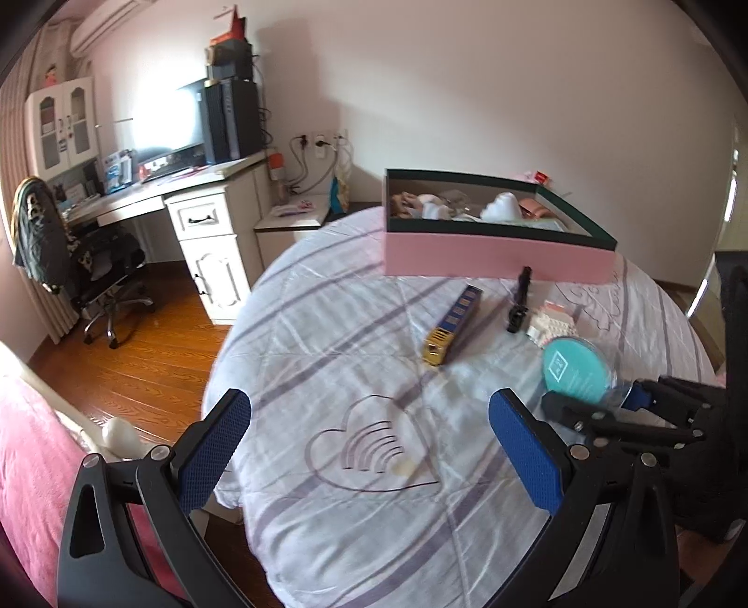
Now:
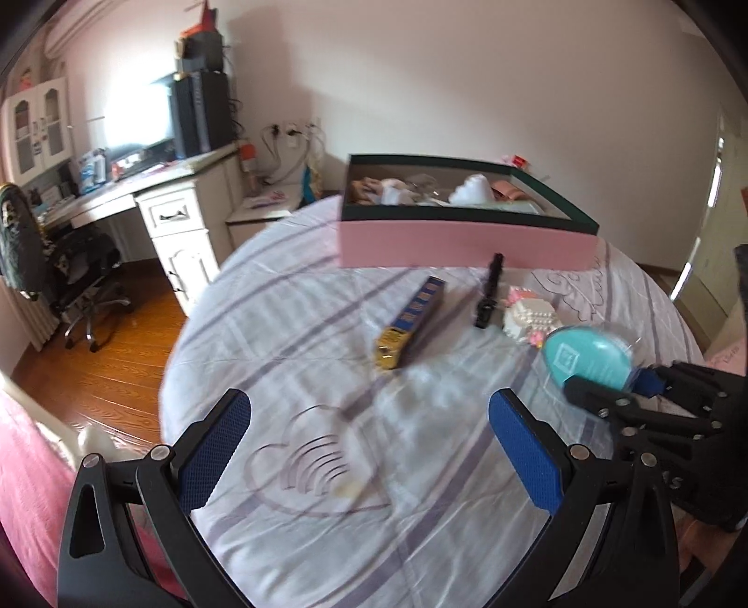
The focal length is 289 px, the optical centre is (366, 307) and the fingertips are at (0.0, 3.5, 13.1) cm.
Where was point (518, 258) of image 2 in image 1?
[544, 271]
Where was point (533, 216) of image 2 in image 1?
[557, 233]
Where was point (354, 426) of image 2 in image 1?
[407, 414]
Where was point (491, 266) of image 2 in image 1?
[520, 278]
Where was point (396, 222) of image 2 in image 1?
[435, 235]
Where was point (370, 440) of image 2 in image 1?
[421, 426]
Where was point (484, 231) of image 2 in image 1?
[513, 245]
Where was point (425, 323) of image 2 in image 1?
[465, 326]
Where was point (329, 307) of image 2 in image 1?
[378, 310]
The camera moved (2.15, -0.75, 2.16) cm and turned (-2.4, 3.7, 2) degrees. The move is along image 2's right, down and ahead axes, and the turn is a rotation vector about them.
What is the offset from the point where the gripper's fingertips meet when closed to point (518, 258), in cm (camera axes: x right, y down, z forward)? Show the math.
In image 1: (544, 271)
Lens distortion: too large to triangulate
Estimated depth ≈ 25.5 cm
Right of the camera ≈ 15.1 cm
Down from the camera ≈ -4.9 cm
From the fingertips = (right, down, depth) - fingertips = (15.1, -4.9, 25.5) - (0.0, 3.5, 13.1) = (15.1, -8.4, 12.4) cm
Would the fingertips close on that exact spot? no
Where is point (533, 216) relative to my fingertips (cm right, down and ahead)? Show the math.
In image 1: (557, 233)
Lens distortion: too large to triangulate
Estimated depth ≈ 23.0 cm
Right of the camera ≈ 15.7 cm
Down from the camera ≈ -8.6 cm
From the fingertips = (right, down, depth) - fingertips = (15.7, -8.6, 23.0) - (0.0, 3.5, 13.1) = (15.7, -12.1, 9.9) cm
Would the fingertips close on that exact spot? no
